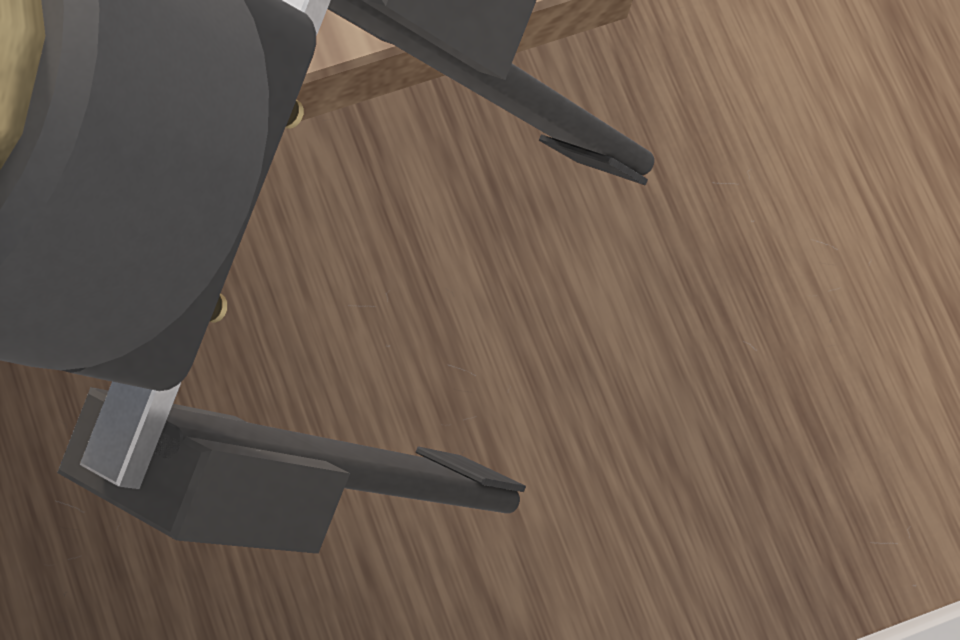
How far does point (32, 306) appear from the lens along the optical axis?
218 millimetres

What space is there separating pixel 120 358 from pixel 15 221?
2.08 inches

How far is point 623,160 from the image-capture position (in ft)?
1.21

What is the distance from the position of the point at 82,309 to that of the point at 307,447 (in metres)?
0.10

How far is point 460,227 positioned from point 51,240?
1072 mm

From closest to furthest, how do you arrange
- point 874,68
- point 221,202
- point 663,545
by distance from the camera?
1. point 221,202
2. point 663,545
3. point 874,68

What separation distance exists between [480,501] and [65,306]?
0.16 m

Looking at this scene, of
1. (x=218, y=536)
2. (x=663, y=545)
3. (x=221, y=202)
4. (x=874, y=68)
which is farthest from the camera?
(x=874, y=68)

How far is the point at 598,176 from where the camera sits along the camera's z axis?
1.30 metres

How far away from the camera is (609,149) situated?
1.183ft

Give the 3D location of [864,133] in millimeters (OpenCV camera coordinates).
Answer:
(305, -148, 1326)

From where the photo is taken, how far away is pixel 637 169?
374mm

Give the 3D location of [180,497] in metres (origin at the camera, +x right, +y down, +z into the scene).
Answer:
(-0.050, 0.029, 0.276)

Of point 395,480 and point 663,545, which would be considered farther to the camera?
point 663,545

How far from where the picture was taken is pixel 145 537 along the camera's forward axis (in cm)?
119.5

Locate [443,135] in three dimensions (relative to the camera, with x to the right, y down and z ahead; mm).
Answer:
(-28, -144, 1301)

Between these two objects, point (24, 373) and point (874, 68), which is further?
point (874, 68)

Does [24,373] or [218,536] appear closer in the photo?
[218,536]

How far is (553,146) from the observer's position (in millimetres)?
371

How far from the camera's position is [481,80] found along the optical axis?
1.039 ft

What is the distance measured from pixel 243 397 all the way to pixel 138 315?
3.303 feet

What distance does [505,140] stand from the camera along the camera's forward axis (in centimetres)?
130.3
